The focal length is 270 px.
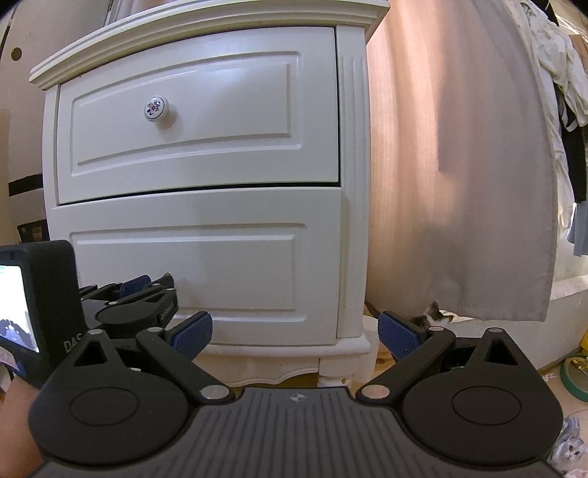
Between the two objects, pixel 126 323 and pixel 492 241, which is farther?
pixel 492 241

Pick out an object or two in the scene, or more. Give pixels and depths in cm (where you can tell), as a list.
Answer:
- cat [433, 318]
- green ring [573, 375]
- pale curtain [459, 166]: 69.6 cm

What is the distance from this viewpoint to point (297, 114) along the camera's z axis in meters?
0.27

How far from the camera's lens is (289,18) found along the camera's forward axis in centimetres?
22.2

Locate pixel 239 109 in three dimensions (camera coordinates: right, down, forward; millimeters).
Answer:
(-59, -151, 263)

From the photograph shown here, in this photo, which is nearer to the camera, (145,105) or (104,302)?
(104,302)

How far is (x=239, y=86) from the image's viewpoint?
25.5 cm

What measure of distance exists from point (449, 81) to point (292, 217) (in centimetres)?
77.4

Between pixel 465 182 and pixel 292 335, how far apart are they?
71.5 cm

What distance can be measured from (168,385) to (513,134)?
3.063ft

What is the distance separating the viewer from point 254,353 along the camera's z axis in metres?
0.33

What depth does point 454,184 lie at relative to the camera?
2.361 ft

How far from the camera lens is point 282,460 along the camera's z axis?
0.122ft

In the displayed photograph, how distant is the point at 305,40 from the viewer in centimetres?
24.0

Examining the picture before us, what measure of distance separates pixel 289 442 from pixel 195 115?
0.31 metres

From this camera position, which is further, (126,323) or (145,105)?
(145,105)

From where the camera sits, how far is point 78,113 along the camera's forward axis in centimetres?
25.2

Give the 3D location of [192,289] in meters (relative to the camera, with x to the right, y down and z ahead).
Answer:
(-0.122, 0.048, 0.307)
